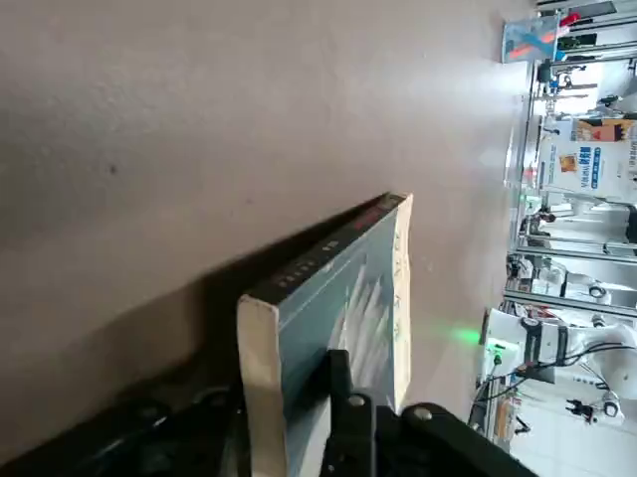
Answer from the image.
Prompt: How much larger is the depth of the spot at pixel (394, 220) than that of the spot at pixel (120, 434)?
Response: 0.152 m

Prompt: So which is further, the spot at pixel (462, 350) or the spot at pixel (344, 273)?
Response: the spot at pixel (462, 350)

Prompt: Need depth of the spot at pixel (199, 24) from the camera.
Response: 0.123 m

